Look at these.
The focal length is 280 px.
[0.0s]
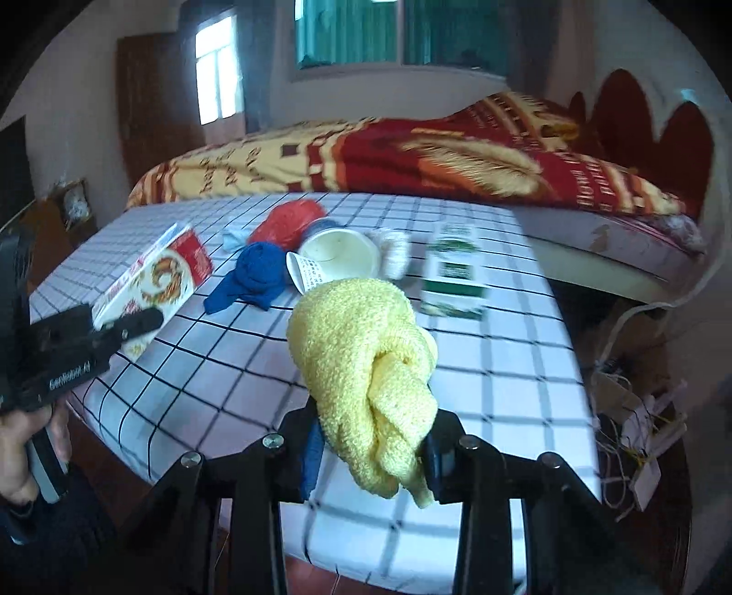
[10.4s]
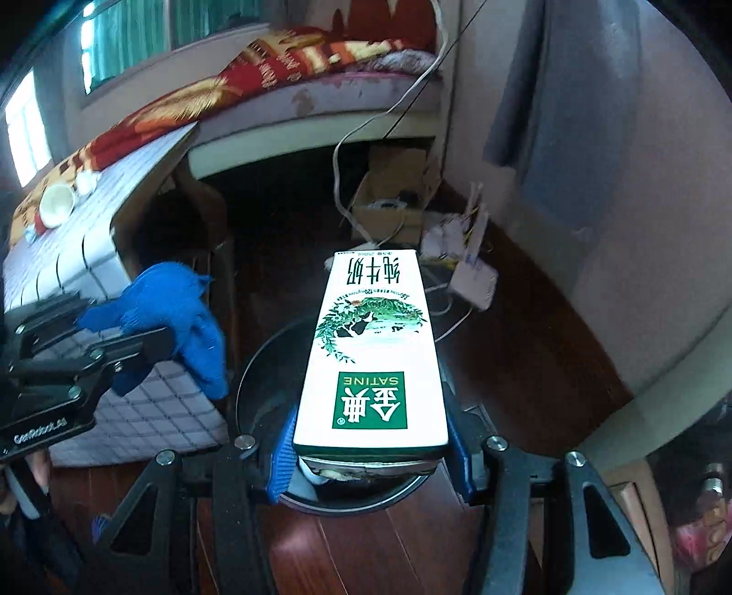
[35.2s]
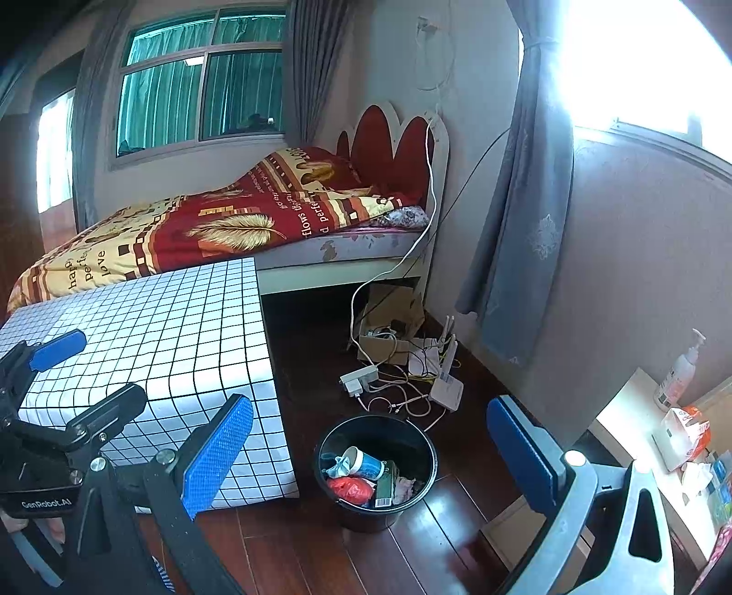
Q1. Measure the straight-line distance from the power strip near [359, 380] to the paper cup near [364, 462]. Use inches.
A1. That's roughly 15.7 inches.

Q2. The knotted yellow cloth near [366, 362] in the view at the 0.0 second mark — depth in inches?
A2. It's 3.4 inches away.

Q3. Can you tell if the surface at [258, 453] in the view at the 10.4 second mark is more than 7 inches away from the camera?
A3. No.

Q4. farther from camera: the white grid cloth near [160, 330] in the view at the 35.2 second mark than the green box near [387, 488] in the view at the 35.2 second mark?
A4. No.

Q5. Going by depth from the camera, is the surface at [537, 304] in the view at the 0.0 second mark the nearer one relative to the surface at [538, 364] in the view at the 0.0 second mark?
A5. No.

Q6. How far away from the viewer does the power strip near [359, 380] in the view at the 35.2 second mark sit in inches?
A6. I'd say 37.4 inches.

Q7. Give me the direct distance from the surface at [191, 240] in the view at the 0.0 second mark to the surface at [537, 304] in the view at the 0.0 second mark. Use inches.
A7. It comes to 12.8 inches.

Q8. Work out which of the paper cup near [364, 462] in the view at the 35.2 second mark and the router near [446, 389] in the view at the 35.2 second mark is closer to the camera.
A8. That would be the paper cup.

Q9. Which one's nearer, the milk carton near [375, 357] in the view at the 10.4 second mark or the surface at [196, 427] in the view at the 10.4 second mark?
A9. The milk carton near [375, 357] in the view at the 10.4 second mark is closer to the camera.

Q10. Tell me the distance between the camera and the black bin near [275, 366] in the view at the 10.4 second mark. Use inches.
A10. The black bin near [275, 366] in the view at the 10.4 second mark sits about 13.7 inches away.

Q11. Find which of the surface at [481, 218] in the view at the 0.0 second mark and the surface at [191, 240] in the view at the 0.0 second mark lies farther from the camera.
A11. I'd go with the surface at [481, 218] in the view at the 0.0 second mark.

